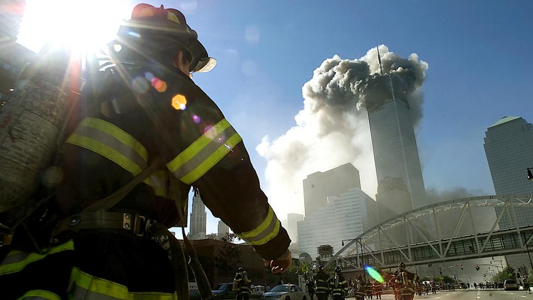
If you measured the firefighter helmet at [163, 35] with a tape, what would you get along its longest side?
A) 0.53 m B) 0.34 m
B)
Estimate the firefighter's sleeve at [217, 166]'s real width, not how big it looks in the image.
A) 0.06 m B) 0.34 m C) 0.19 m D) 0.11 m
C)
If you measured from the camera, would the firefighter helmet at [163, 35] or the firefighter's sleeve at [217, 166] be closer?
A) the firefighter's sleeve B) the firefighter helmet
A)
